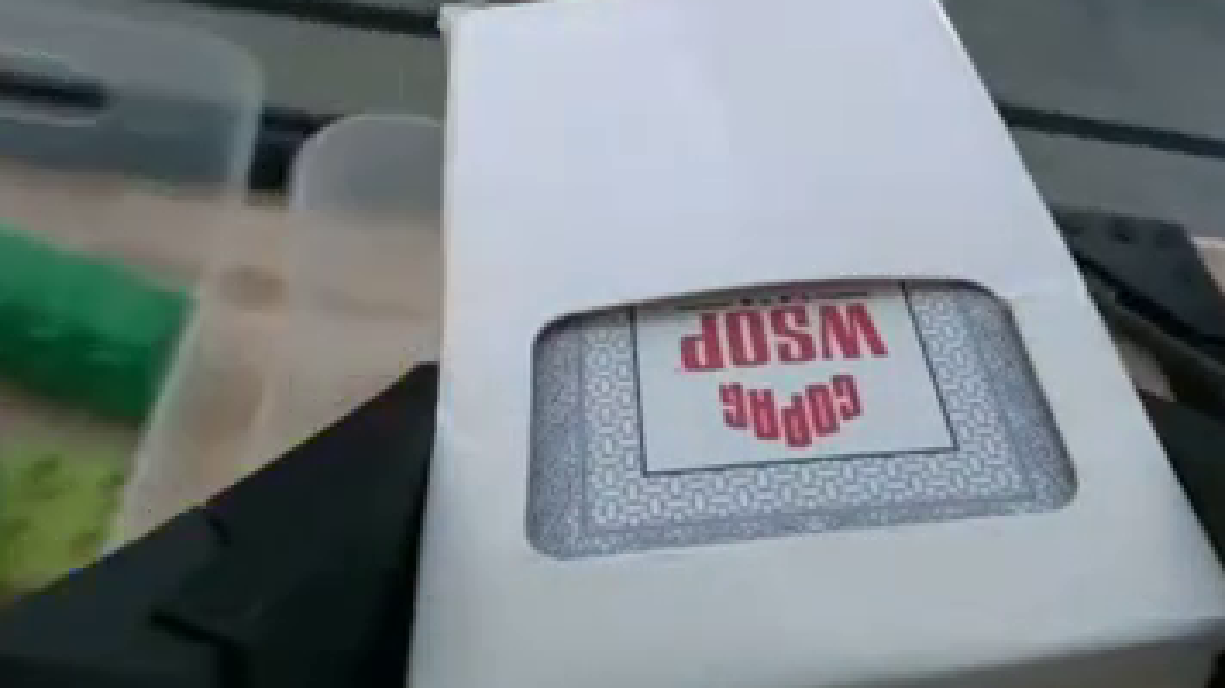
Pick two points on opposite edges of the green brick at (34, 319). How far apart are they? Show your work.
Actual size ≈ 3.5 cm
Edge pixels: (14, 382), (59, 248)
Size in the image = √((59 - 14)² + (382 - 248)²) = 141 px
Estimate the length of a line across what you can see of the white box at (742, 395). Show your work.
Actual size ≈ 5.8 cm
Edge pixels: (438, 432), (1114, 350)
Size in the image = √((1114 - 438)² + (432 - 350)²) = 681 px
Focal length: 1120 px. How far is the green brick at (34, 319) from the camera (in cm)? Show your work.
Depth = focal length · actual size / size in the image = 1120 · 3.5 / 141 = 27.8 cm
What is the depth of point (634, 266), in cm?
10.3
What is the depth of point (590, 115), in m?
0.121
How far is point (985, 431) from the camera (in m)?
0.091
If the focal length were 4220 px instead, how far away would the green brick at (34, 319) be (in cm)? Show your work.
Depth = focal length · actual size / size in the image = 4220 · 3.5 / 141 = 104.8 cm
